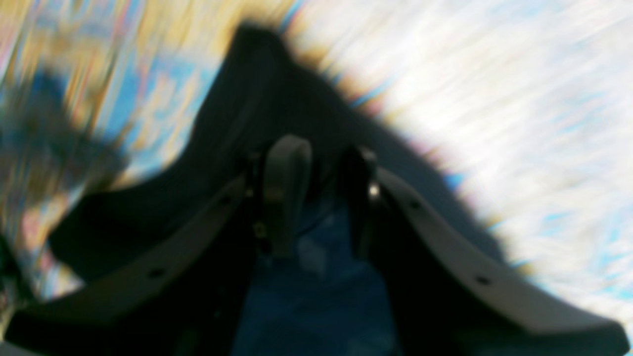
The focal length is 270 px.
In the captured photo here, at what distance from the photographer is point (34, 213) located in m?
0.181

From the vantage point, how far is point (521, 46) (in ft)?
0.597

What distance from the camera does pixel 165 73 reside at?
0.573ft

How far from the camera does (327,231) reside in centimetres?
17.5

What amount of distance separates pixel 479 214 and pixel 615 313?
0.464ft

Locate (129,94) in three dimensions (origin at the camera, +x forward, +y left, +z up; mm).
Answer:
(175, 122, 54)

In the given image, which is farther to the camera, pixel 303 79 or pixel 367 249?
pixel 303 79

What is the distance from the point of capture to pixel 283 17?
173 millimetres

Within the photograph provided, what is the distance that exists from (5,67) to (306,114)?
19.9 centimetres

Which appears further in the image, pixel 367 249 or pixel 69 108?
pixel 69 108

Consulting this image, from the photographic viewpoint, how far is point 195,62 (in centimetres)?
17.4

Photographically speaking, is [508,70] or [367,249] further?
[508,70]

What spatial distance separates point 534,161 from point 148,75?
10.63 inches

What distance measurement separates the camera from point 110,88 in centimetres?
17.4

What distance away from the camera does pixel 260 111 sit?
6.46 inches

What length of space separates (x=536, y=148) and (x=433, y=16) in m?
0.117

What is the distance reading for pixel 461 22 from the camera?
17.8 centimetres

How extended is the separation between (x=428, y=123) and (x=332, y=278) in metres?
0.123

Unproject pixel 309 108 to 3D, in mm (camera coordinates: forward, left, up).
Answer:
(165, 4, 43)

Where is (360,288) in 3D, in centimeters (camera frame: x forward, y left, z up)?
(17.6, -2.8, -7.2)

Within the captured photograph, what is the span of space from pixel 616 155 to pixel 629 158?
0.011m
